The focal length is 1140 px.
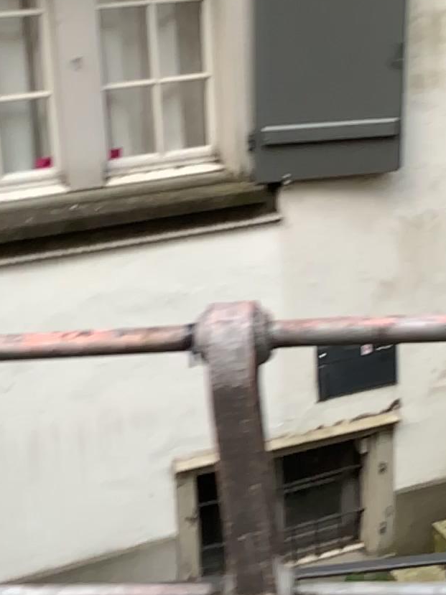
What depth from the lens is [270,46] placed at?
476 centimetres

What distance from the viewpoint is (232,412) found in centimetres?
120

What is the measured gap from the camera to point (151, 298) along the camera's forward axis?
4968mm

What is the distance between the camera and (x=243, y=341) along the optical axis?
1.20 m

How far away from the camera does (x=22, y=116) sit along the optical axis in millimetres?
4799

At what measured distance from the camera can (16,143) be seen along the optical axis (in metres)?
4.82

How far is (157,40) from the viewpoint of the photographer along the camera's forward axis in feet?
15.8

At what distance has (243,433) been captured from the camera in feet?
3.95

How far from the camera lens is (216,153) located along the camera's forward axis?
16.2 feet
